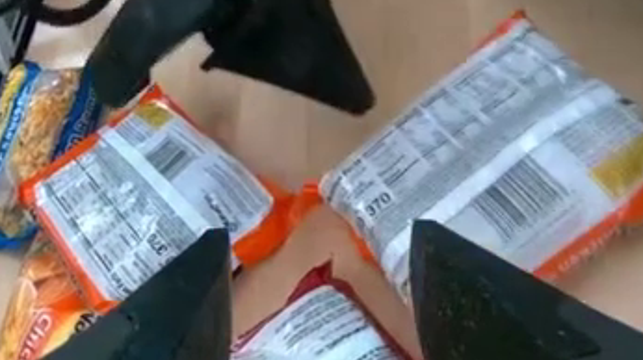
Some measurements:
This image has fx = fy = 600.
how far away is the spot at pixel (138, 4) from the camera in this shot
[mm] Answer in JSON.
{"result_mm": 200}
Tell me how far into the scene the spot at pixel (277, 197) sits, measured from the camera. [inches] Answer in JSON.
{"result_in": 12.6}
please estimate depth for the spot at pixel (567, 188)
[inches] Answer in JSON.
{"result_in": 9.7}
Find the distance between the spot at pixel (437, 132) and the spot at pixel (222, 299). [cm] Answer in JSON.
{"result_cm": 19.3}
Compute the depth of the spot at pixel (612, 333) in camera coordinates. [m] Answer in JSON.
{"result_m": 0.071}
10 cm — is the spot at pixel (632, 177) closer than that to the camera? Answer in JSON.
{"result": false}
